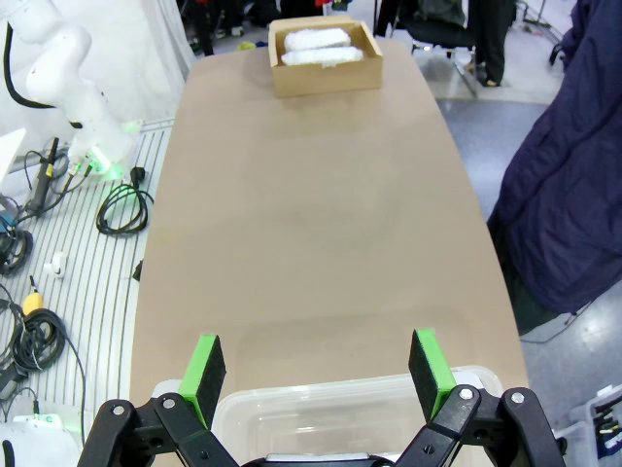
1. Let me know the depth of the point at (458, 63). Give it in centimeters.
229.7 cm, roughly.
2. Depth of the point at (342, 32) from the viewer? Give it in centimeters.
Roughly 75.3 cm from the viewpoint.
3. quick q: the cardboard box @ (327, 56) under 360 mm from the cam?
No
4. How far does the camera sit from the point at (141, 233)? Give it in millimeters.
It's about 763 mm away.
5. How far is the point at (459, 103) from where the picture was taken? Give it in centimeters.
205.5 cm or so.
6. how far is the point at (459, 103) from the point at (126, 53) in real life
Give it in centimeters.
Somewhere around 203.7 cm.
